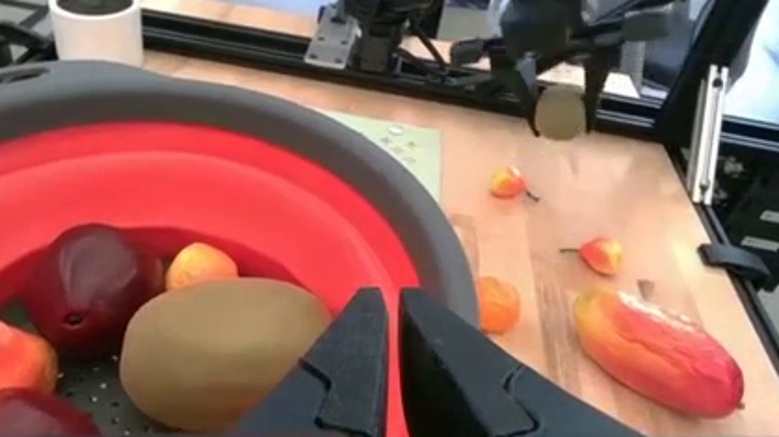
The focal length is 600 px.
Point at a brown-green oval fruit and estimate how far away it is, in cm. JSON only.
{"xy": [222, 335], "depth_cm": 17.9}
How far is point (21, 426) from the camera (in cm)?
15.6
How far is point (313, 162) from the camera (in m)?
0.229
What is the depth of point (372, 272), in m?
0.210
